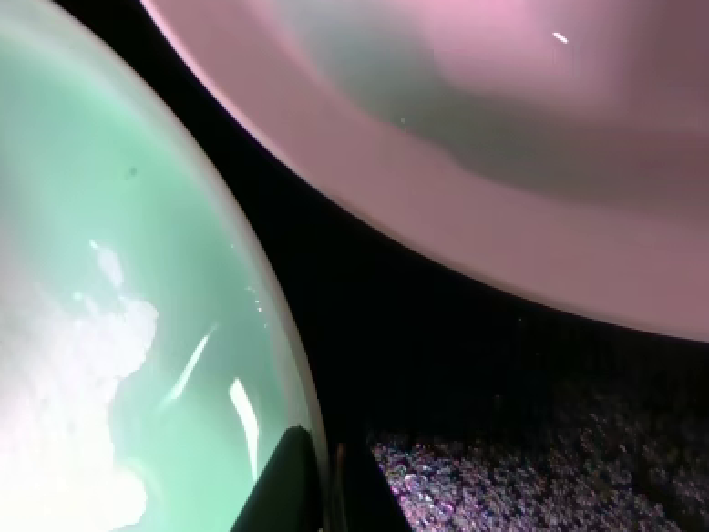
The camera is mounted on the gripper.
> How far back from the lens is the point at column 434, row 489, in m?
0.107 m
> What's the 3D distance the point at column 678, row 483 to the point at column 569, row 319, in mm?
32 mm
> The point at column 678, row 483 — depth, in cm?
9.9 cm
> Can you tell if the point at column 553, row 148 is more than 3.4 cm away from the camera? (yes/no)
yes
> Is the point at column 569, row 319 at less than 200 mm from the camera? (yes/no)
yes
